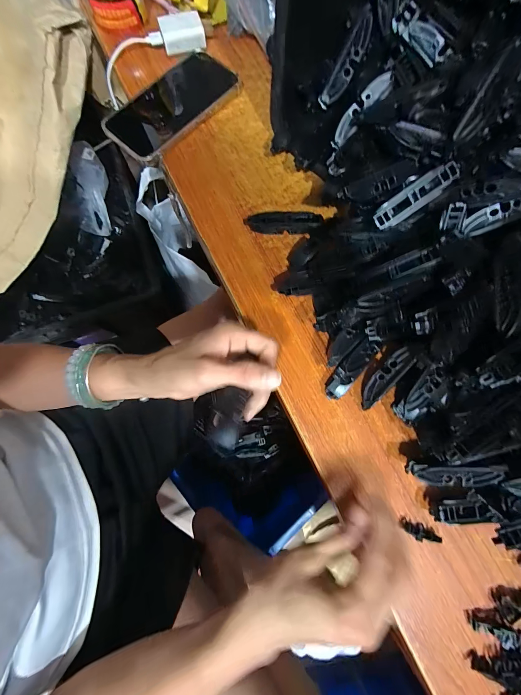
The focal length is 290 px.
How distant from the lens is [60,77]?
48.7cm

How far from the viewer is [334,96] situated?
29.2cm

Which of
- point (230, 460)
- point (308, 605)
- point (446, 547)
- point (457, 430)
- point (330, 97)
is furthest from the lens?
point (230, 460)

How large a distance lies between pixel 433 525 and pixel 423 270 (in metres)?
0.227

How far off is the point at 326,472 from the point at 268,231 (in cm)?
25.9

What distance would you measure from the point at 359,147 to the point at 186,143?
0.212 metres

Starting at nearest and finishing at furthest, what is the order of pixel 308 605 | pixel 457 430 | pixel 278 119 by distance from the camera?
pixel 308 605 < pixel 457 430 < pixel 278 119

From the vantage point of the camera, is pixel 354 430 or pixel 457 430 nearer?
pixel 457 430

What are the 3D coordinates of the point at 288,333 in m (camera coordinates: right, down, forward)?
(0.029, -0.015, 0.305)

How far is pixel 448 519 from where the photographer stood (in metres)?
0.246

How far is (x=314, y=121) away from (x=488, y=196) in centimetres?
19.2

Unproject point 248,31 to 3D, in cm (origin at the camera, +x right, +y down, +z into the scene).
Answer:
(-1.6, -41.8, 38.7)

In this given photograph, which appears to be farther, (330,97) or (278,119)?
(278,119)

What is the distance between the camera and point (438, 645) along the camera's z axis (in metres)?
0.243

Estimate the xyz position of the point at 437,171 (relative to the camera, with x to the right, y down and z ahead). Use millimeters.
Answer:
(149, -149, 247)

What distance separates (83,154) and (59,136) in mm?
159

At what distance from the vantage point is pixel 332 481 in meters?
0.271

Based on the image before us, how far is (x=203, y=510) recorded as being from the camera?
51.3 cm

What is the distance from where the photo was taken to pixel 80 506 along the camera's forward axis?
11.40 inches

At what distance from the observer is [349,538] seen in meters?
0.207

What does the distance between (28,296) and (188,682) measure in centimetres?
75.1

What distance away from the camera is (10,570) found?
0.201 metres
